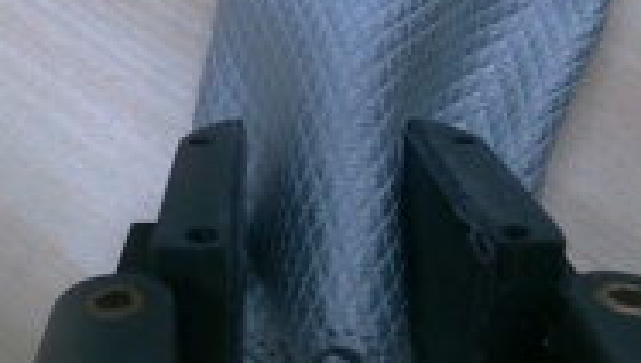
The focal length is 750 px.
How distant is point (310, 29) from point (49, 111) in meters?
0.050

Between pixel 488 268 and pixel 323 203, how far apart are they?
0.083 feet

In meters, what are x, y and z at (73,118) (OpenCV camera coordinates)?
(-0.041, -0.011, 0.121)

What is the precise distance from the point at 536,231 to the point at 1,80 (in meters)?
0.092

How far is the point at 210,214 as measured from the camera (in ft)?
0.250

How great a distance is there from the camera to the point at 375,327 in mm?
88

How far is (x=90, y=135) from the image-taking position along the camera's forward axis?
0.120 metres

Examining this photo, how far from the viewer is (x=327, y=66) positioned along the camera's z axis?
97 mm

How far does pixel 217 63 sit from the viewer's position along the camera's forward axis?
111 mm

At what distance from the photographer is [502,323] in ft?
0.242

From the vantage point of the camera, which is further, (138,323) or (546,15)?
(546,15)

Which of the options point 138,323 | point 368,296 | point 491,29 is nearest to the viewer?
point 138,323

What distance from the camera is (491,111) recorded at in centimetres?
10.8

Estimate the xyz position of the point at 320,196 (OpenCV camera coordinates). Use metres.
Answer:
(0.000, 0.002, 0.092)

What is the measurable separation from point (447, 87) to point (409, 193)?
22 millimetres

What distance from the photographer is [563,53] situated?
4.49 inches

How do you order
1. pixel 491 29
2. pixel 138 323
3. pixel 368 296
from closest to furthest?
pixel 138 323 → pixel 368 296 → pixel 491 29

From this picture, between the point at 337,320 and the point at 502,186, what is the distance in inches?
0.95

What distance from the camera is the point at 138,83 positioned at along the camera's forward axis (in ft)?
0.408

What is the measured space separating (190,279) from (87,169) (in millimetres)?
54

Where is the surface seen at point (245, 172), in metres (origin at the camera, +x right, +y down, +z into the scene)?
(-0.010, -0.001, 0.092)

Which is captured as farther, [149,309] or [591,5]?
[591,5]
